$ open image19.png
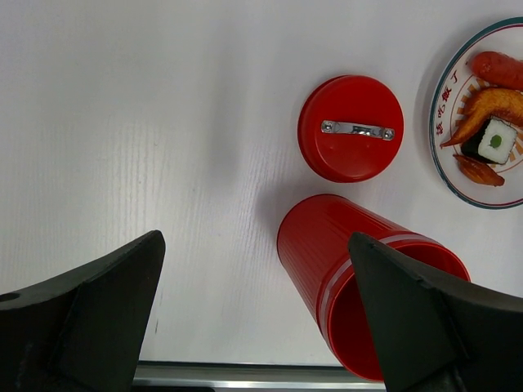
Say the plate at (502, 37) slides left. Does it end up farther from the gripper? No.
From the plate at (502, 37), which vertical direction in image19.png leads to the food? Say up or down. Down.
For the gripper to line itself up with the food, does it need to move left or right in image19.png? Right.
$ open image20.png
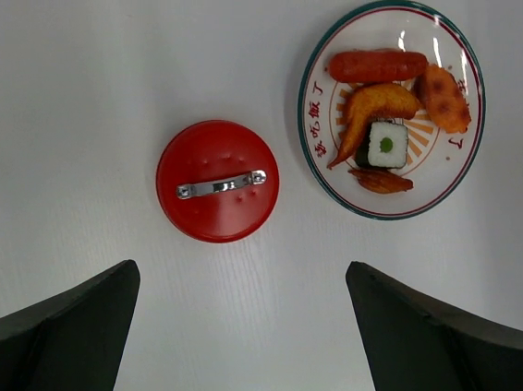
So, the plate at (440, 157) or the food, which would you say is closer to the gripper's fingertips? The food.
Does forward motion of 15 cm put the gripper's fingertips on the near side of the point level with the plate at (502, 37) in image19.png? Yes.
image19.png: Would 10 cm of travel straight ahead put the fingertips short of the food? Yes.
